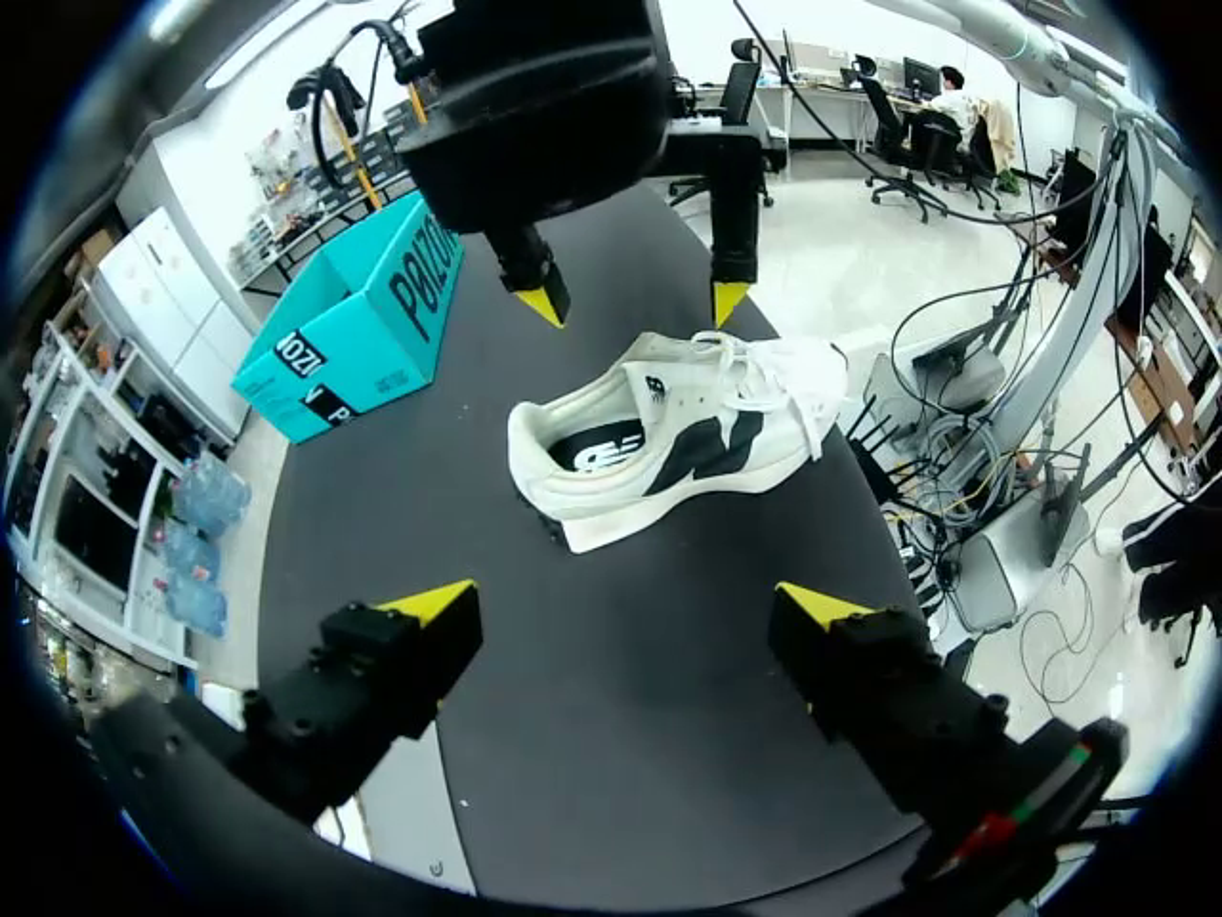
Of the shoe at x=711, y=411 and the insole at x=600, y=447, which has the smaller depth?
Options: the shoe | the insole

the shoe

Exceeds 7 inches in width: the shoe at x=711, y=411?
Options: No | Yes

No

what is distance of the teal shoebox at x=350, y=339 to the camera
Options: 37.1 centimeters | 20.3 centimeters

37.1 centimeters

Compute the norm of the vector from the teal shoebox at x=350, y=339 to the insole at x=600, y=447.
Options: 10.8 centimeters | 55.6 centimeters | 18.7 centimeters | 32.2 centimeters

32.2 centimeters

